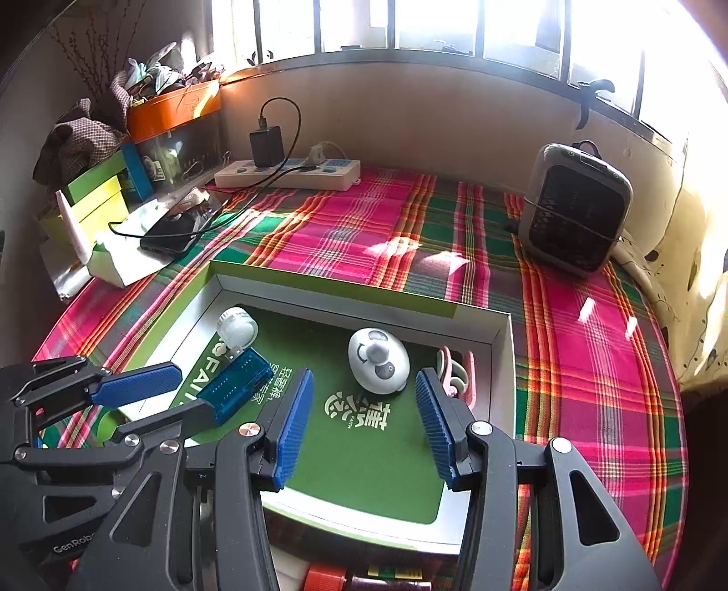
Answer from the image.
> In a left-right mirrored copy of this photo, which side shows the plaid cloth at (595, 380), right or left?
Left.
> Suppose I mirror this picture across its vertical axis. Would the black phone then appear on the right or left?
Right.
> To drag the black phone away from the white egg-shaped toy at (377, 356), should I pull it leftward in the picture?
Yes.
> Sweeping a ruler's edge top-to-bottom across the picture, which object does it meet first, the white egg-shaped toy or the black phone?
The black phone.
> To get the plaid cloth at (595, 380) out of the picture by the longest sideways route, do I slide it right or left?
Left.
